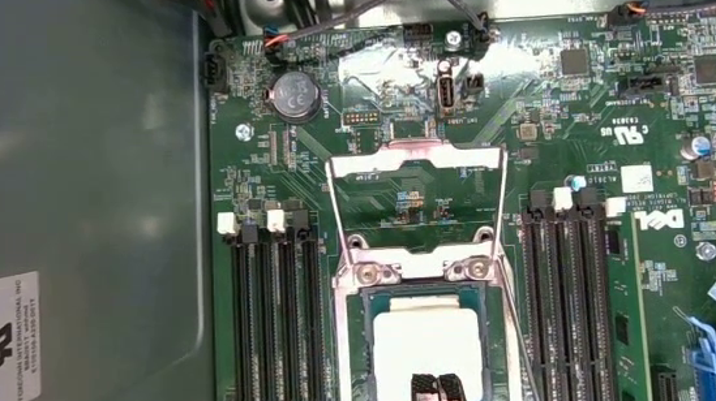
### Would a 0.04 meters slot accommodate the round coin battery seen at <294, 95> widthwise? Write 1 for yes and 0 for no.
1

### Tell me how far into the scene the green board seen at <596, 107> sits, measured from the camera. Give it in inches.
Maybe 8.8 inches.

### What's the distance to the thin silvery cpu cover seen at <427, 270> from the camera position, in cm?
Its depth is about 21.4 centimeters.

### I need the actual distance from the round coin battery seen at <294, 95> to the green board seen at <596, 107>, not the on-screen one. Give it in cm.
That's roughly 13.1 centimeters.

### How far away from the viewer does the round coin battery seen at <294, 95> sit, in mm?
Roughly 222 millimeters from the viewpoint.

